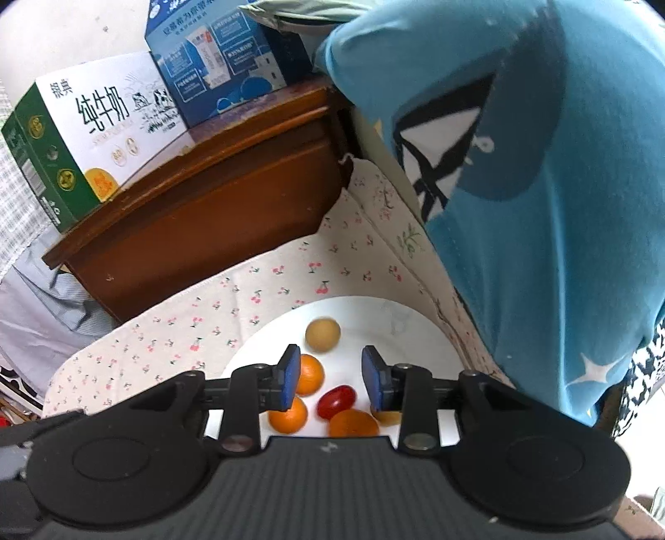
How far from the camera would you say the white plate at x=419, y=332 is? 22.2 cm
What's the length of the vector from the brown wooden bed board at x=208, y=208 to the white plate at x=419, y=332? 27.2 cm
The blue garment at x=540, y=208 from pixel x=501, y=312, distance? 5.3 cm
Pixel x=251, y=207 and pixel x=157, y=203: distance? 11.7 cm
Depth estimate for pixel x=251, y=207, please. 35.1 cm
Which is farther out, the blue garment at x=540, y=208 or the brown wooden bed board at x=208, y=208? the brown wooden bed board
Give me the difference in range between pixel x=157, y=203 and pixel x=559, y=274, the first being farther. 25.6 cm
